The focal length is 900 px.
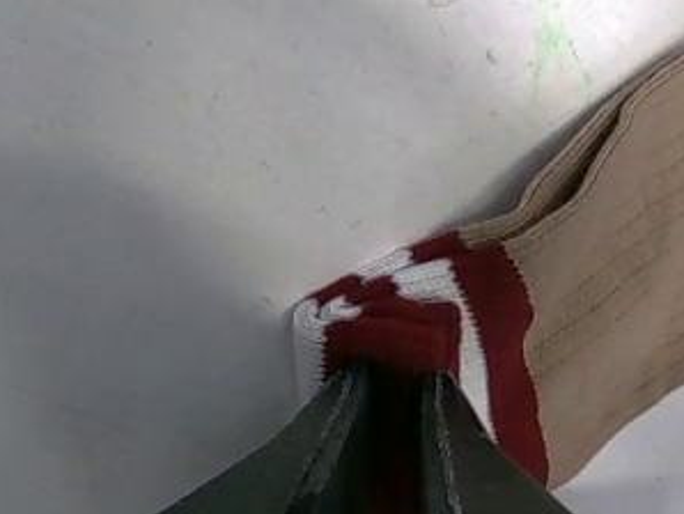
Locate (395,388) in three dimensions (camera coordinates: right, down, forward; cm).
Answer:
(0.9, 2.3, 15.3)

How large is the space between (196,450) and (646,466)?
0.132 m

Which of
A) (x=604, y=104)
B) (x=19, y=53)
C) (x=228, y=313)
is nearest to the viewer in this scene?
(x=19, y=53)

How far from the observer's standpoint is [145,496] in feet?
0.479

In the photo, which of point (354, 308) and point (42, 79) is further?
point (354, 308)

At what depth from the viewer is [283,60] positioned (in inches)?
5.13

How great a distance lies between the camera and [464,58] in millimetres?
147

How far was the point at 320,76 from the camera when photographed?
134 mm

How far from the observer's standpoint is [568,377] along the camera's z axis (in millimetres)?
189

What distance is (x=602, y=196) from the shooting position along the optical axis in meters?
0.174

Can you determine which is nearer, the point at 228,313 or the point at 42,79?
the point at 42,79

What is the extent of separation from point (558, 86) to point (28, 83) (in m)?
0.091

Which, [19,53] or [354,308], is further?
[354,308]

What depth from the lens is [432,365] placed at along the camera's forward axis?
0.152m

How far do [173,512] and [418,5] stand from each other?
86 mm

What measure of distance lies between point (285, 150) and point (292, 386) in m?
0.042

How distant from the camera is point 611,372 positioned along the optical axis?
0.196 m

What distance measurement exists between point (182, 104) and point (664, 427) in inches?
6.27

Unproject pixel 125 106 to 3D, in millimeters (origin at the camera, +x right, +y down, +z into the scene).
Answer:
(-28, -20, 121)

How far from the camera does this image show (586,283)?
18.1cm

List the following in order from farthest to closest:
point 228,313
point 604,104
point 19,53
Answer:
point 604,104, point 228,313, point 19,53

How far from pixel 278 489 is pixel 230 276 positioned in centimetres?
5.2

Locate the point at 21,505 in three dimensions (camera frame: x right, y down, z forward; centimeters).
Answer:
(-4.6, 3.6, 13.5)
